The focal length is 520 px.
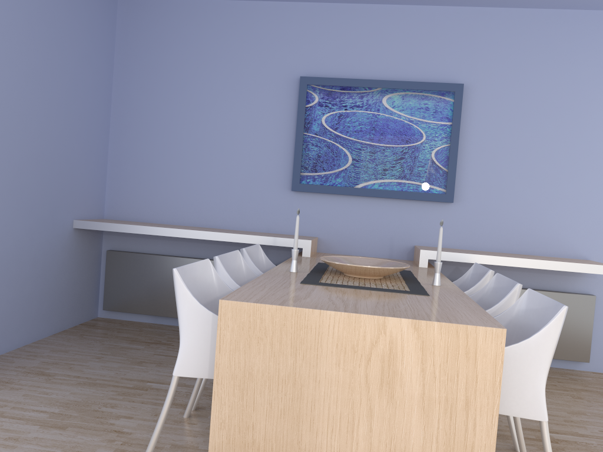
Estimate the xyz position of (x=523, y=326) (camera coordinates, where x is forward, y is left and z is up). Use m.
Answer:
(2.29, -0.97, -0.44)

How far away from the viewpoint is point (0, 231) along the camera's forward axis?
3186 millimetres

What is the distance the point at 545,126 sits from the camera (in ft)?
12.9

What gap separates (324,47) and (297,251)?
2.04m

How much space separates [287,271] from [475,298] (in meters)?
1.07

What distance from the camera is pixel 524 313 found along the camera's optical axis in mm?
2301

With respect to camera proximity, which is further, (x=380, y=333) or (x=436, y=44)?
(x=436, y=44)

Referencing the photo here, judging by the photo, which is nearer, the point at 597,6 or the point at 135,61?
the point at 597,6

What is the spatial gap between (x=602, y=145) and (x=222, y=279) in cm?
305

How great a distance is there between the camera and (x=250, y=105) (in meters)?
4.23

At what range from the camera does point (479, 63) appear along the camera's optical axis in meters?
3.99

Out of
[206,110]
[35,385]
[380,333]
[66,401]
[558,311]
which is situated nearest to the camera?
[380,333]

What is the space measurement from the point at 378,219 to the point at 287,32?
1.66 metres

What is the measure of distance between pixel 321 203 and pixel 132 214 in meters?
1.60

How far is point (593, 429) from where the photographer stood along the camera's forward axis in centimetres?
282

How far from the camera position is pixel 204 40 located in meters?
4.27

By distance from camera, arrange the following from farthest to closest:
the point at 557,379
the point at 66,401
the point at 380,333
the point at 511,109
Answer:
1. the point at 511,109
2. the point at 557,379
3. the point at 66,401
4. the point at 380,333

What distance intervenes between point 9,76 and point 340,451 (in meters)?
2.86

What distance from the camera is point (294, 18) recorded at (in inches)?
164

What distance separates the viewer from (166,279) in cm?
428

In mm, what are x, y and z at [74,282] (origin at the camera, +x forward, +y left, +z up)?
(4050, 1761, -441)

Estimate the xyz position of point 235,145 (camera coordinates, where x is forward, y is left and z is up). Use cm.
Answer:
(426, 54, 66)

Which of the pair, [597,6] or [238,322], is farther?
[597,6]
